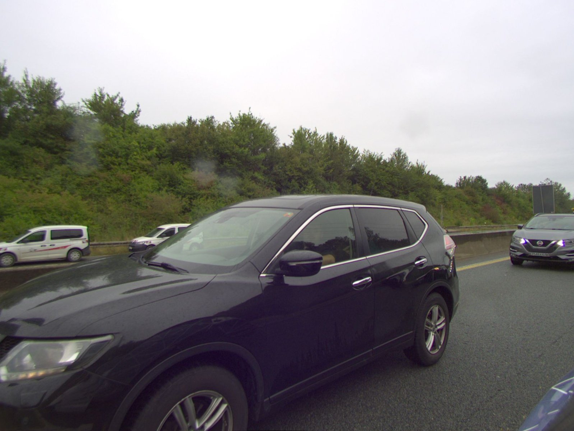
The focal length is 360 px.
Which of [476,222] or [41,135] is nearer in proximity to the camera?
[41,135]

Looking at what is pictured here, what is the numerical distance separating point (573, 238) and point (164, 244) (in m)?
11.4

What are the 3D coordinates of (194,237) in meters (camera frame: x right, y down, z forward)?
(-0.89, 0.20, 3.41)

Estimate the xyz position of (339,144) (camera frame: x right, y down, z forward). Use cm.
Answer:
(870, -1129, 5885)

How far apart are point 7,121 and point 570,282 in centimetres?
3708

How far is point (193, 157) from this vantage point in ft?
115

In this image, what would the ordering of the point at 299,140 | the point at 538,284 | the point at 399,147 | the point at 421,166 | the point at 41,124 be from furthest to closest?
the point at 421,166, the point at 399,147, the point at 299,140, the point at 41,124, the point at 538,284

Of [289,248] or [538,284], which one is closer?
[289,248]

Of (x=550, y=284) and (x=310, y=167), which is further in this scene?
(x=310, y=167)

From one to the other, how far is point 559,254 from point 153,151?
104ft

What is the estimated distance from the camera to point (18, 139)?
90.6ft

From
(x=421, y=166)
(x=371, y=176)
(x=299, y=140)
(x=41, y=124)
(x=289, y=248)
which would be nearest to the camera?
(x=289, y=248)

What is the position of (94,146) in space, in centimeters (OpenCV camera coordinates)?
(-1718, -596, 3119)

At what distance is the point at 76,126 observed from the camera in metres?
31.7

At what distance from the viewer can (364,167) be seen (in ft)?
183

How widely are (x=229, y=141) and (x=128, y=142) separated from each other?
10.0m

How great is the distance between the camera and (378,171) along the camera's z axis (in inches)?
2169

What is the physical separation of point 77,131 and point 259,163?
1837 cm

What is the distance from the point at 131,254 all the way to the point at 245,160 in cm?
4070

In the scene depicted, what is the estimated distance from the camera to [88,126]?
31815mm

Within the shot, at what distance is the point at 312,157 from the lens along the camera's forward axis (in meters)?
47.6

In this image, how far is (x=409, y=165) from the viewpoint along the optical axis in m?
59.4

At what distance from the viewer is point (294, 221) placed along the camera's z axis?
8.24ft
